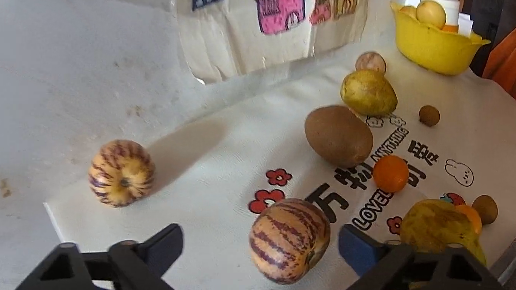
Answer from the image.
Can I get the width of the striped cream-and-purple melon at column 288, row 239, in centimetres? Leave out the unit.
5

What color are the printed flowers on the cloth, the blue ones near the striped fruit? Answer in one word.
Red

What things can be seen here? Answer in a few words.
Striped fruits, other fruits, a yellow container, a printed cloth

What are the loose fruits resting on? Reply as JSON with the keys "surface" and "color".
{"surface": "printed cloth", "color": "white"}

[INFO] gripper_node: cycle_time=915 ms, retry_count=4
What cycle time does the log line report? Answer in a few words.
915 ms

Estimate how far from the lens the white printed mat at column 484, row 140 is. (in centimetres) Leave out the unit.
30

